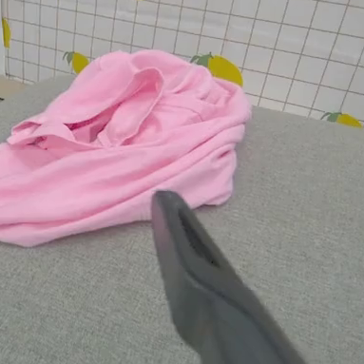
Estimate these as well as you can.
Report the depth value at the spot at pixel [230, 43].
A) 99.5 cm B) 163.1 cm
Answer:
A) 99.5 cm
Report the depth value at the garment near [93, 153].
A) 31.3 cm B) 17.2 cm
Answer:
A) 31.3 cm
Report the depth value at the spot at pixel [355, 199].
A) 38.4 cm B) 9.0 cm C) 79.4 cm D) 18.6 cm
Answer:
A) 38.4 cm
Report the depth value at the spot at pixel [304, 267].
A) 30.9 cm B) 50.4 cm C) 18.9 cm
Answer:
A) 30.9 cm
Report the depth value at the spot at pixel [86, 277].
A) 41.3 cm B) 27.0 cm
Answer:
B) 27.0 cm
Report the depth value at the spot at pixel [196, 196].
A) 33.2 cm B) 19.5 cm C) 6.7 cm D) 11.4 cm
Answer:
A) 33.2 cm
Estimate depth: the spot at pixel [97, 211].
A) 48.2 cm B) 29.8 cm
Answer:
B) 29.8 cm
